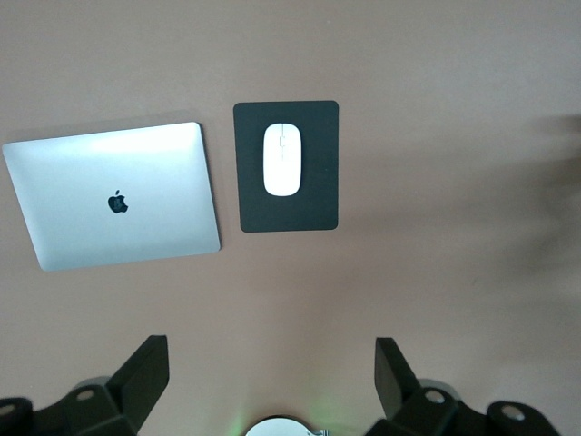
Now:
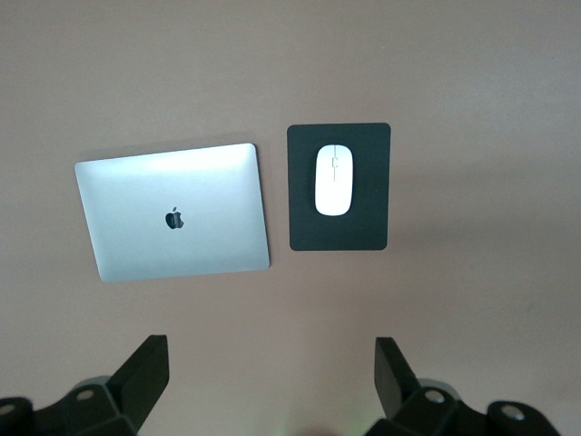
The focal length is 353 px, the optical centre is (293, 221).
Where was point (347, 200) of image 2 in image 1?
[296, 180]
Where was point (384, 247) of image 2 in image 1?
[335, 226]
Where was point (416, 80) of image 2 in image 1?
[363, 56]
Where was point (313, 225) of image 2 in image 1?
[263, 206]
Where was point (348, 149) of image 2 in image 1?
[296, 128]
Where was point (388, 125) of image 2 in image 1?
[336, 103]
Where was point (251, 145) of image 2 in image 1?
[196, 124]
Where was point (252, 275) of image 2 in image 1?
[203, 259]
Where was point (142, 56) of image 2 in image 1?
[71, 26]
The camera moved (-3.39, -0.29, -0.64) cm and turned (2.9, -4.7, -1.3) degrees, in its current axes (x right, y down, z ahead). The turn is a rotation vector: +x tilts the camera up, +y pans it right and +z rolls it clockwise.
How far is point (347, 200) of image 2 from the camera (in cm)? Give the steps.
In image 1: (296, 180)
Lens distortion: small
With the camera's turn undone = (296, 180) rotated by (-2.9, 4.7, 1.3) degrees = (326, 198)
Shift in x = 326 - 347 = -21 px
Pixels from centre = 326 - 293 = 33 px
Depth = (focal length * move right - pixels from centre * move ahead) / shift = (353 * (-3.39) - 33 * (-0.64)) / (-21) = (-1196.67 - (-21.12)) / (-21) = -1175.55 / (-21) = 56.0 cm
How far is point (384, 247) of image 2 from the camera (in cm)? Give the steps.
In image 1: (335, 226)
Lens distortion: small
With the camera's turn undone = (335, 226) rotated by (-2.9, 4.7, 1.3) degrees = (365, 245)
Shift in x = 365 - 384 = -19 px
Pixels from centre = 365 - 293 = 72 px
Depth = (focal length * move right - pixels from centre * move ahead) / shift = (353 * (-3.39) - 72 * (-0.64)) / (-19) = (-1196.67 - (-46.08)) / (-19) = -1150.59 / (-19) = 60.6 cm
